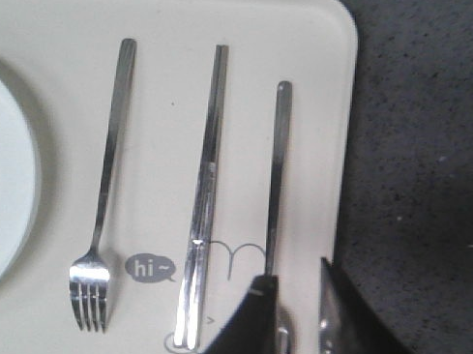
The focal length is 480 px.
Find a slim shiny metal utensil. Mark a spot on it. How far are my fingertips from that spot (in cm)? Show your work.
Where the fingertips would meet: pixel (304, 309), depth ≈ 11.7 cm
Slim shiny metal utensil: pixel (186, 337), depth ≈ 29.3 cm
Forward = object depth - fingertip depth = 29.3 - 11.7 = 17.6 cm
Right of the fingertips ≈ -6.8 cm
Down from the fingertips ≈ 6.5 cm
Straight-line distance = √(forward² + right² + down²) = √(17.6² + (-6.8)² + 6.5²) = 20.0 cm
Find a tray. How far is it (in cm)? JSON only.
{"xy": [57, 25], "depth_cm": 31.4}
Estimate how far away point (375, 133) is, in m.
0.296
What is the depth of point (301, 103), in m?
0.300
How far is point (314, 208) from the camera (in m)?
0.293
